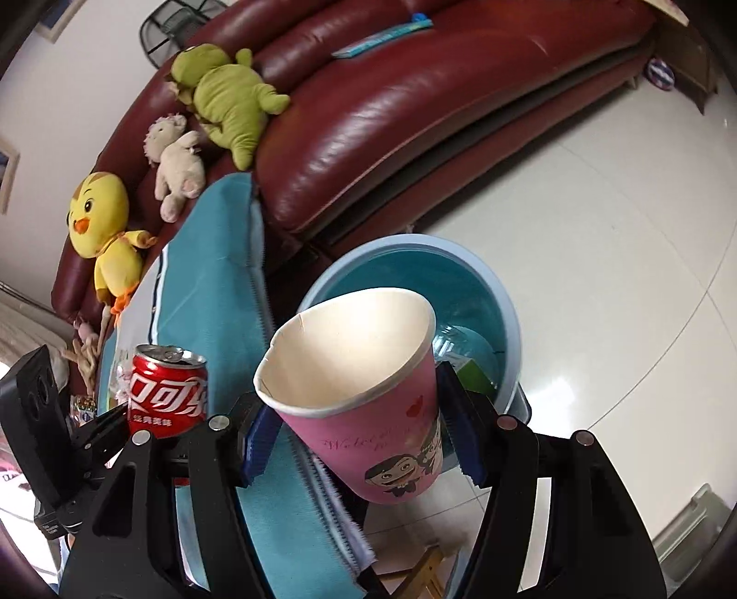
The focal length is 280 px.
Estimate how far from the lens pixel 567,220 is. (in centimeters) About 57.9 cm from the camera.
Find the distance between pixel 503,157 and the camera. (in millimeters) That's 585 mm.
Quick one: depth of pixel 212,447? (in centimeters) It's 6.5 cm away.
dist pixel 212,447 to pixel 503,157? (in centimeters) approx 75.9 cm
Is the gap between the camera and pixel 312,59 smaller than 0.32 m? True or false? False
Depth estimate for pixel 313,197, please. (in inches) About 19.4 in from the camera.
